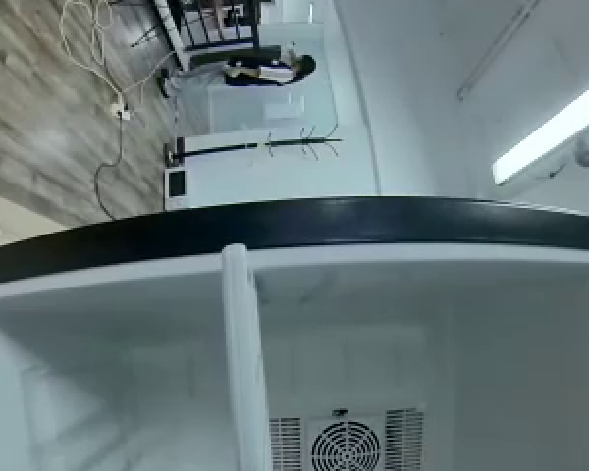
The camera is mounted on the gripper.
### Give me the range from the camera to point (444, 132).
About 11.6 feet.

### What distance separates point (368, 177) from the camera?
I'd say 10.9 feet.

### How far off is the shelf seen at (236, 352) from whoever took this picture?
0.3 feet.

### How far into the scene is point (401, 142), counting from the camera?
11.3 feet from the camera.

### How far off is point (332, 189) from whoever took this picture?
Its depth is about 10.7 feet.

